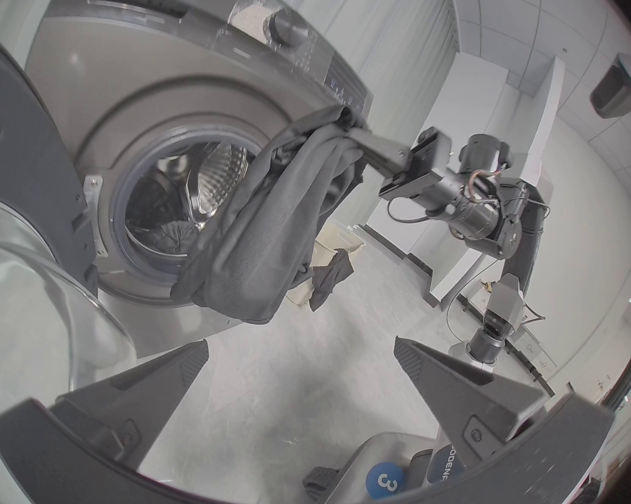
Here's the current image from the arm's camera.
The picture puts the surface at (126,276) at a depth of 25.3 cm.
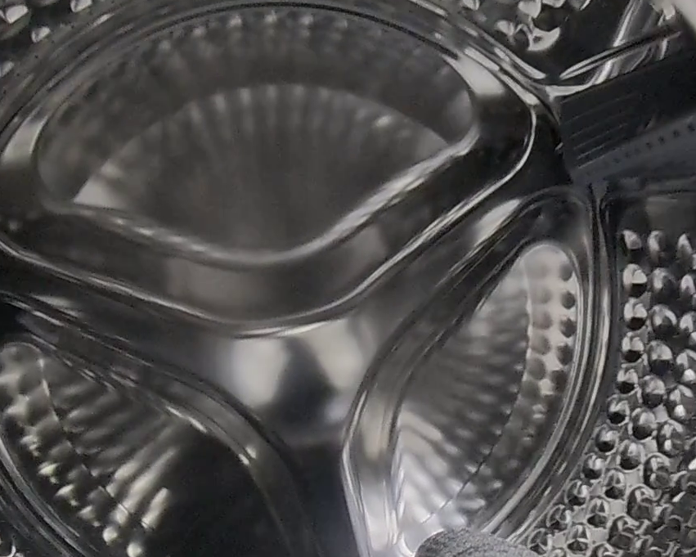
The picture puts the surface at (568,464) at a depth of 30.2 cm.
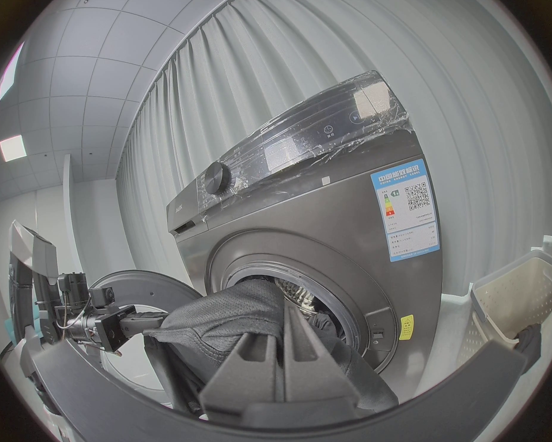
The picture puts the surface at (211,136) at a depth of 96.4 cm.
